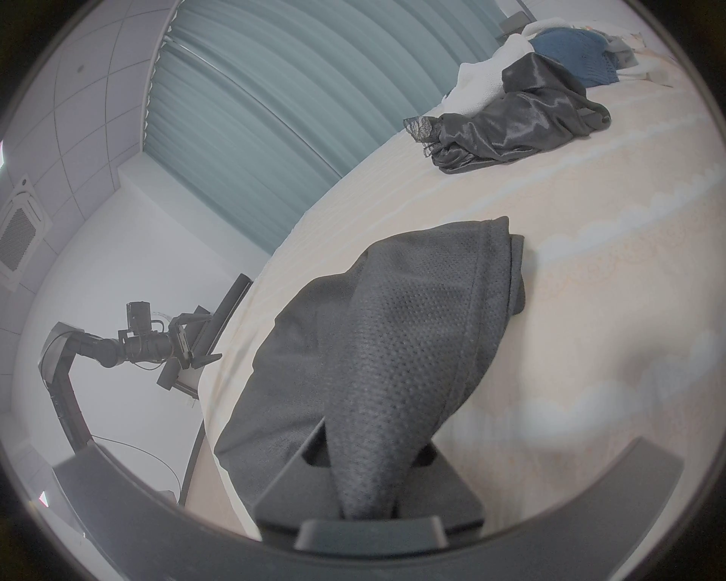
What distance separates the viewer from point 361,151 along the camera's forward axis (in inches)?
51.05

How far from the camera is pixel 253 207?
193.9 centimetres

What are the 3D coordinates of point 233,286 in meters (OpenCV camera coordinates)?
(-1.630, -0.068, 2.214)

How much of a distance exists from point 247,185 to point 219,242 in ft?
2.920

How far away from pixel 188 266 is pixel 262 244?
1046mm

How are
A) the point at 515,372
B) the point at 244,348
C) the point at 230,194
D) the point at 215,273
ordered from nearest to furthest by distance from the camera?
the point at 515,372, the point at 244,348, the point at 230,194, the point at 215,273

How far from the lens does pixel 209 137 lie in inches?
50.14

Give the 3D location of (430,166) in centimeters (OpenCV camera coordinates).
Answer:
(10.1, -18.6, 25.4)

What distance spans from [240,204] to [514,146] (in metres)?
2.535

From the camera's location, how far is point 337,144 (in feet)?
4.202

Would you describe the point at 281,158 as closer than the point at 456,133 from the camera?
No

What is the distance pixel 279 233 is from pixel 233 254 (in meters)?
0.693

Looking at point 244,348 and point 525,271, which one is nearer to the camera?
point 525,271

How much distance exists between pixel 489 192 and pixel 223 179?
2.498m

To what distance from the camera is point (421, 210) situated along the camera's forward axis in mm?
197

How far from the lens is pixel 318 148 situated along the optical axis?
1332 mm

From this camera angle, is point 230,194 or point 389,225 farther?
point 230,194

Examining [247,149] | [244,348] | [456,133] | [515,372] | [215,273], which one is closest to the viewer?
[515,372]

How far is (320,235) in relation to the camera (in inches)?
19.31

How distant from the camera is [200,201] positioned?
1.975 m

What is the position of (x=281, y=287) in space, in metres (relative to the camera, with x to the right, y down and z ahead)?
(-0.201, -0.010, 0.465)

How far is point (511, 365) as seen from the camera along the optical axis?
6.9 centimetres

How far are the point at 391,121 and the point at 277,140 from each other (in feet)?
3.086
